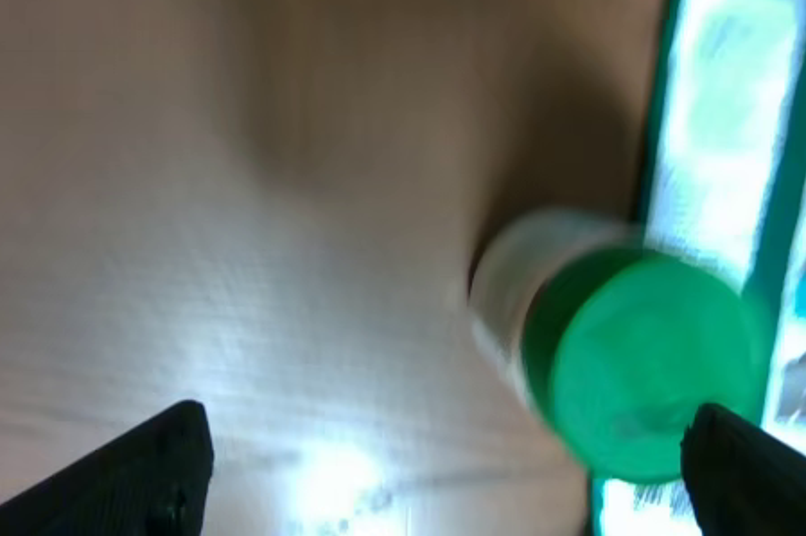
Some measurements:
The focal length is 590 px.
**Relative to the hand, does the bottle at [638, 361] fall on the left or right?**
right

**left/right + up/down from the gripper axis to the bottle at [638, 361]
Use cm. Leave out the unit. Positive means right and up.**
[5.3, -3.0]

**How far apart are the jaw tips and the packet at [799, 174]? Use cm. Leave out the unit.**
21.2

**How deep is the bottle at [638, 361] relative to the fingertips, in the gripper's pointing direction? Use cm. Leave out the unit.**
5.6

